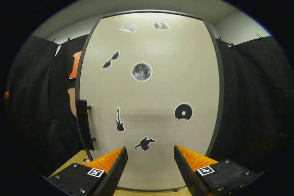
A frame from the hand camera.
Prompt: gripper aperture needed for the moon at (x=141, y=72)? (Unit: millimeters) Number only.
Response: 51

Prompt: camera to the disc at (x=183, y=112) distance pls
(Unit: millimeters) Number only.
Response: 228

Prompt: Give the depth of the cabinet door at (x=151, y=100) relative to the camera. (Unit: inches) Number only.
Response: 8.9

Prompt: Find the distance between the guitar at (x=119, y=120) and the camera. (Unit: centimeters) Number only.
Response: 23.1

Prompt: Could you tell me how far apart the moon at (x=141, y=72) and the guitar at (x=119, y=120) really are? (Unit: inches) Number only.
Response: 5.7

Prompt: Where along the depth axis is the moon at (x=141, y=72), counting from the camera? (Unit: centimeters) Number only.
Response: 21.8

